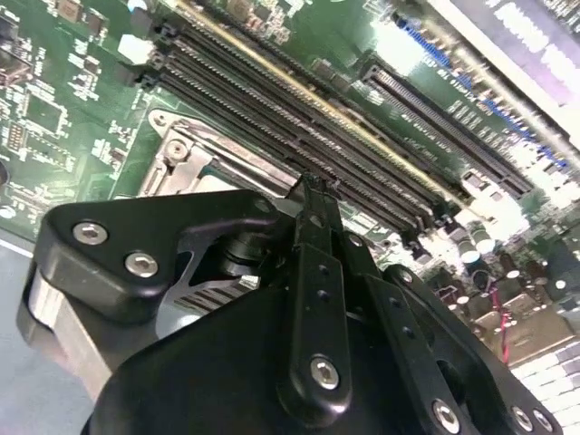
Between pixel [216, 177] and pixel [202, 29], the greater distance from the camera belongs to pixel [216, 177].
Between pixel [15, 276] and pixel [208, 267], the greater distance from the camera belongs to pixel [15, 276].
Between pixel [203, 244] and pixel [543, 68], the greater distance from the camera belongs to pixel [203, 244].
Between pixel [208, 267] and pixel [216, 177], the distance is 6.8 cm.
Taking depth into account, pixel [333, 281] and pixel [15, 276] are 19.4 cm apart.
